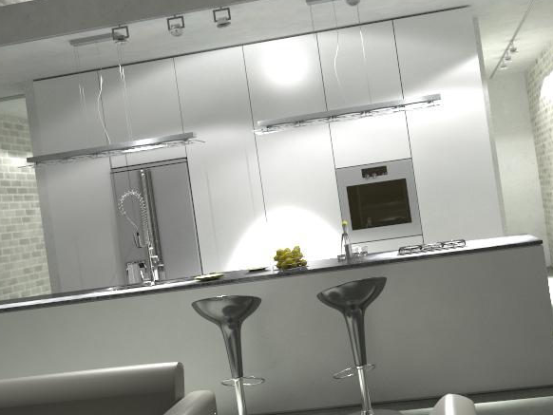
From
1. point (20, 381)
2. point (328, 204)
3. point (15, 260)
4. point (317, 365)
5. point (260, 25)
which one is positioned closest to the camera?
point (20, 381)

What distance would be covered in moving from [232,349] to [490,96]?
28.6 ft

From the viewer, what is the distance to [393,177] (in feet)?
24.9

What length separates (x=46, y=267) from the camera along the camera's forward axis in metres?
8.91

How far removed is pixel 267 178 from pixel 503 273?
282cm

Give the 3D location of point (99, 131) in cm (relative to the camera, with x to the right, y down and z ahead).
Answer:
(-170, -73, 810)

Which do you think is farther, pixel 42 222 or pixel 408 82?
pixel 42 222

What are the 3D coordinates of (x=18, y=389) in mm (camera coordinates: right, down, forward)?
(-1353, 957, 4452)

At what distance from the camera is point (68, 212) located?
816 cm

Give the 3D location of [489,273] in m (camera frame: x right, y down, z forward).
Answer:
(1.43, 0.44, 5.62)

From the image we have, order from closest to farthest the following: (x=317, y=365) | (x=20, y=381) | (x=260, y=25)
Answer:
(x=20, y=381) → (x=317, y=365) → (x=260, y=25)

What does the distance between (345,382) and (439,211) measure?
2.31 metres

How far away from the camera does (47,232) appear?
323 inches

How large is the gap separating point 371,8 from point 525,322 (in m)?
3.00

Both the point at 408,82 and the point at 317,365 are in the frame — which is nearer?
the point at 317,365

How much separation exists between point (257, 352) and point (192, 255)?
7.13 ft

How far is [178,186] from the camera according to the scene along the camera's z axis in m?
7.92

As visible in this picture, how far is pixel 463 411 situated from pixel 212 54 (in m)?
5.76

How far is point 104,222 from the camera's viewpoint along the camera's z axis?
319 inches

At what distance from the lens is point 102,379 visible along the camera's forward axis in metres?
4.37

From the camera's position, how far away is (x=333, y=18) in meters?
7.29

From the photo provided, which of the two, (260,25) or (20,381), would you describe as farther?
(260,25)

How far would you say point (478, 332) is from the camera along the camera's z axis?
222 inches
